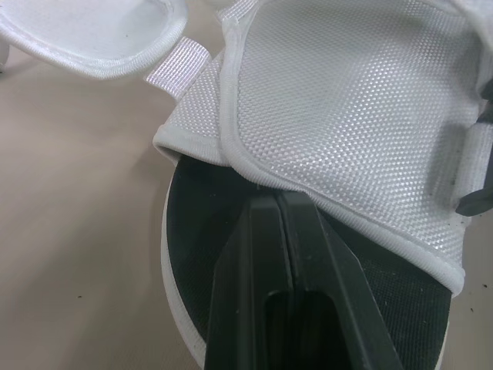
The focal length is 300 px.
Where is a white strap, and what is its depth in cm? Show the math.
Pixel: (180, 68)
Edge pixels: (161, 89), (202, 46)
Apparent size = sqrt((202 - 161)**2 + (89 - 46)**2) = 59 px
Real size ~ 2.5 cm
Depth = focal length * real size / apparent size = 300 * 2.5 / 59 = 12.7 cm
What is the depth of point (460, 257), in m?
0.085
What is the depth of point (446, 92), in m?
0.096
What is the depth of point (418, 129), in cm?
9.4
